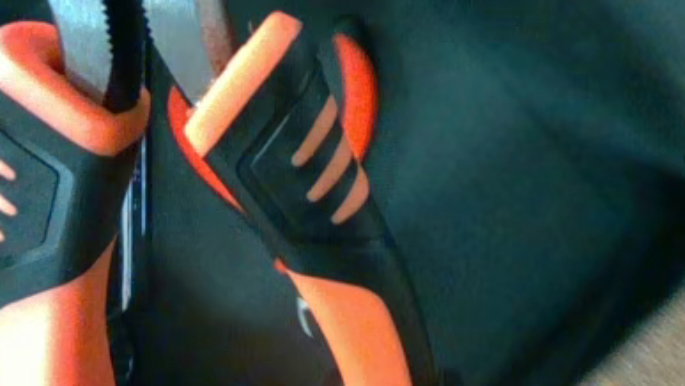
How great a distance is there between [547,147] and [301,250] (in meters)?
0.153

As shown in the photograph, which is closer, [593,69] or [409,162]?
[593,69]

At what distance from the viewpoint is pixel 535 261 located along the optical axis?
0.201m

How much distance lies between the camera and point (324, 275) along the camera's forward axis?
0.072 meters

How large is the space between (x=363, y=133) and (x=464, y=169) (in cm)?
3.9

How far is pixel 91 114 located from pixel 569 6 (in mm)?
113

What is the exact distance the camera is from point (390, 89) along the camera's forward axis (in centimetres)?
20.5

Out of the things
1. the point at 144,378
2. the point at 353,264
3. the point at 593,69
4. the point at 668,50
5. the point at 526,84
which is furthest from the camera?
the point at 144,378

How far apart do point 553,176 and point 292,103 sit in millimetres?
158

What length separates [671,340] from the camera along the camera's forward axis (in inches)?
7.96

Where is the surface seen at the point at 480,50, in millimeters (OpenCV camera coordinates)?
(48, -50, 197)

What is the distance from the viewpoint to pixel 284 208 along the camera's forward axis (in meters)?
0.070

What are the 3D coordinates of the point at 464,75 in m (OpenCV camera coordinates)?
(0.044, -0.042, 0.204)

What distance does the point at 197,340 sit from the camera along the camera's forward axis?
8.11 inches

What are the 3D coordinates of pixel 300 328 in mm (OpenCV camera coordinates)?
(-15, 48, 204)

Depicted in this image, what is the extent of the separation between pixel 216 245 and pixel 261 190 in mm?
143

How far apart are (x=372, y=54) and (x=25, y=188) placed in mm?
149

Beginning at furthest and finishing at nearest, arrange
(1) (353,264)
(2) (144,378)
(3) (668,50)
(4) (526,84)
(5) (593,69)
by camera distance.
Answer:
(2) (144,378)
(4) (526,84)
(5) (593,69)
(3) (668,50)
(1) (353,264)

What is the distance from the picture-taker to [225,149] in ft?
0.222

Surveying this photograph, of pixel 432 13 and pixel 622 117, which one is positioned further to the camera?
pixel 432 13

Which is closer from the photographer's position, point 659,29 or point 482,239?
point 659,29

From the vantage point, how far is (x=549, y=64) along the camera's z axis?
0.536 feet

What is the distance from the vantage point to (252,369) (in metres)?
0.205
